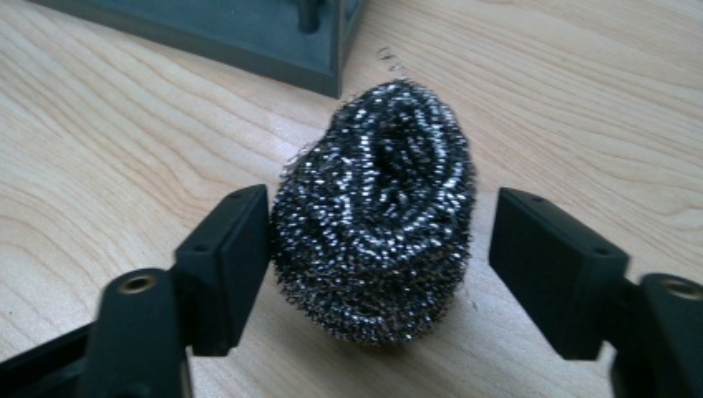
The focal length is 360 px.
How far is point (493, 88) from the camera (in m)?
0.160
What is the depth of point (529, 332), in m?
0.119
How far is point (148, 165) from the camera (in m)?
0.142
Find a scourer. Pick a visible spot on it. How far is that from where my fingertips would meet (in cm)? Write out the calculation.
Where the fingertips would meet: at (379, 219), depth ≈ 11.2 cm
Scourer: at (373, 198), depth ≈ 7.9 cm
Ahead = object depth − fingertip depth = 7.9 − 11.2 = -3.3 cm
Right of the fingertips ≈ -0.4 cm
Down from the fingertips ≈ -0.7 cm
Distance = √(ahead² + right² + down²) = √((-3.3)² + (-0.4)² + (-0.7)²) = 3.4 cm
